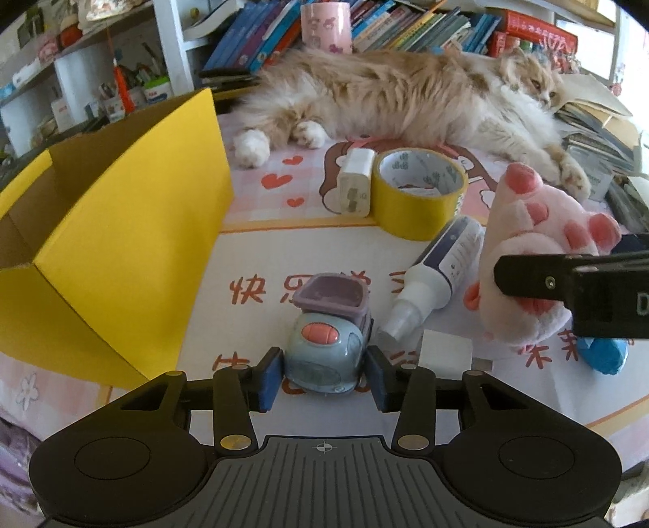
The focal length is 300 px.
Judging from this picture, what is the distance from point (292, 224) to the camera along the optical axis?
25.0 centimetres

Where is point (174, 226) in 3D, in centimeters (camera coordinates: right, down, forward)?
(-9.6, -3.4, 17.2)

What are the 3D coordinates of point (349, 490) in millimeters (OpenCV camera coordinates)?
(4, 39, 46)

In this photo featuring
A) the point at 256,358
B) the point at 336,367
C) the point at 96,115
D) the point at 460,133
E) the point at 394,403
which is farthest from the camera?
the point at 96,115

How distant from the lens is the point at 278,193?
0.927 ft

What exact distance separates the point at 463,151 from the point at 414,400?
363 millimetres

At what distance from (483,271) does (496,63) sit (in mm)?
412

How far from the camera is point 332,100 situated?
327 millimetres

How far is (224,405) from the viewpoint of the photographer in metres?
0.074

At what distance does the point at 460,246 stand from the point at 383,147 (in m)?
0.217

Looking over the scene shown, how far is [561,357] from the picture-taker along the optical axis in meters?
0.153

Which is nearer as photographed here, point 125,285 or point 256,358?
point 125,285

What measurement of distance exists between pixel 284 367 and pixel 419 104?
1.121 feet

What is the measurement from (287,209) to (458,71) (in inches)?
12.52

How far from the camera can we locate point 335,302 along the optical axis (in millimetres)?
140

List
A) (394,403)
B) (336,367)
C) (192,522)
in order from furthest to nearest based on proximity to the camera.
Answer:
(336,367) > (394,403) > (192,522)

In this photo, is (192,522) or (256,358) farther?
(256,358)

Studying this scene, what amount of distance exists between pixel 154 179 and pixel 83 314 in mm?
88

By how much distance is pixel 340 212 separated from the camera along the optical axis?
255 mm

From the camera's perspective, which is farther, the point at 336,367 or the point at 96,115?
the point at 96,115

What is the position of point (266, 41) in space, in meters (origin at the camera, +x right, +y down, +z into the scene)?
(-0.118, -0.470, 0.453)

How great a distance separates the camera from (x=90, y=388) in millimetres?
154

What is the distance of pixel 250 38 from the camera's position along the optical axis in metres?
0.448
